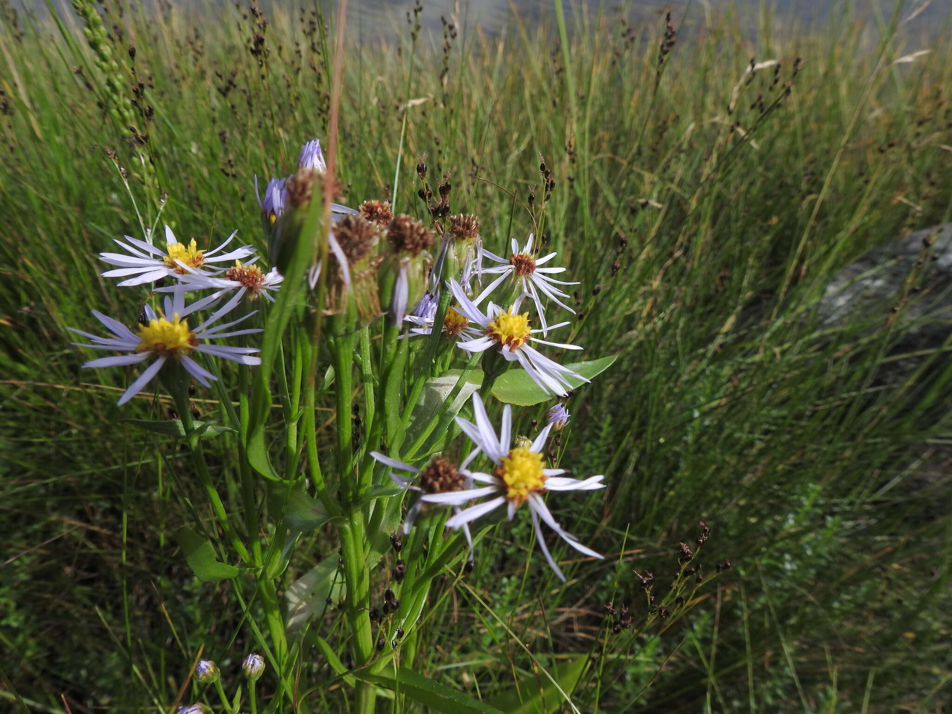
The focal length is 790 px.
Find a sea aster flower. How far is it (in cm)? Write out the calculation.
Position in the image: (170, 341)
Edges: (73, 343), (260, 329)
Apparent size = sqrt((260 - 73)^2 + (343 - 329)^2) = 188 px
Real size: about 3.3 cm
Distance from the camera = focal length * real size / apparent size = 790 * 3.3 / 188 = 13.9 cm
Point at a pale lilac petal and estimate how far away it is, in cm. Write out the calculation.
Position in the image: (459, 495)
Edges: (421, 500), (498, 489)
Apparent size = sqrt((498 - 421)^2 + (500 - 489)^2) = 78 px
Real size: about 1.2 cm
Distance from the camera = focal length * real size / apparent size = 790 * 1.2 / 78 = 12.2 cm
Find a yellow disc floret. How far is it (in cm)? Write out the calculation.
Position in the image: (167, 337)
Edges: (138, 335), (197, 338)
Apparent size = sqrt((197 - 138)^2 + (338 - 335)^2) = 59 px
Real size: about 1.0 cm
Distance from the camera = focal length * real size / apparent size = 790 * 1.0 / 59 = 13.4 cm
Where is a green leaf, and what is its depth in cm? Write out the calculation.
Position in the image: (532, 391)
Edges: (492, 395), (617, 358)
Apparent size = sqrt((617 - 492)^2 + (395 - 358)^2) = 130 px
Real size: about 2.7 cm
Distance from the camera = focal length * real size / apparent size = 790 * 2.7 / 130 = 16.4 cm
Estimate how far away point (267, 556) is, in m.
0.146
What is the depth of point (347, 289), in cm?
12.1
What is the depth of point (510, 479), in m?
0.129
